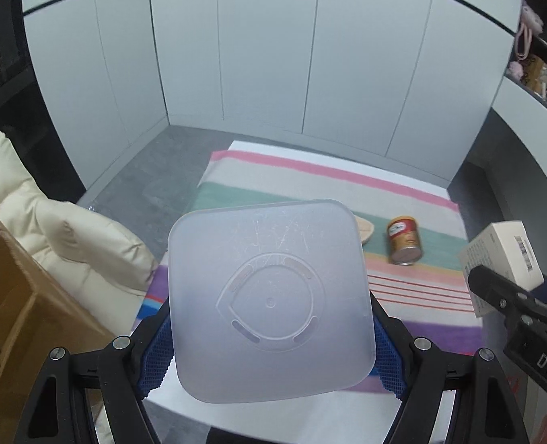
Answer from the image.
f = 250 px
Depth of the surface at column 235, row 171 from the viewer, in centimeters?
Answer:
48.6 centimeters, roughly.
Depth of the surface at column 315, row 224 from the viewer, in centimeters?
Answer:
10.0 centimeters, roughly.
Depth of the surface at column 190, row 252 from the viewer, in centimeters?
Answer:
9.4 centimeters, roughly.
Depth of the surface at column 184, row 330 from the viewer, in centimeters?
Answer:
8.5 centimeters, roughly.
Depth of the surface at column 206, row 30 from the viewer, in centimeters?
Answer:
92.5 centimeters, roughly.
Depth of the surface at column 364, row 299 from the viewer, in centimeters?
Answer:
9.1 centimeters, roughly.
